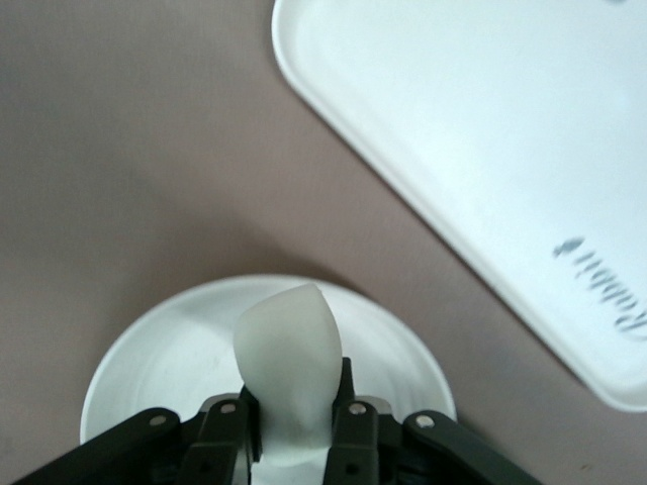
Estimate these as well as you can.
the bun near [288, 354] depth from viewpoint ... 12.1 cm
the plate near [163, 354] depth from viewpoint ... 19.7 cm
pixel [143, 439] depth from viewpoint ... 10.2 cm
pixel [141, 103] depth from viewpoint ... 18.6 cm
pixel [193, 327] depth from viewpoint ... 19.7 cm
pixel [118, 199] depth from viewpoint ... 19.6 cm
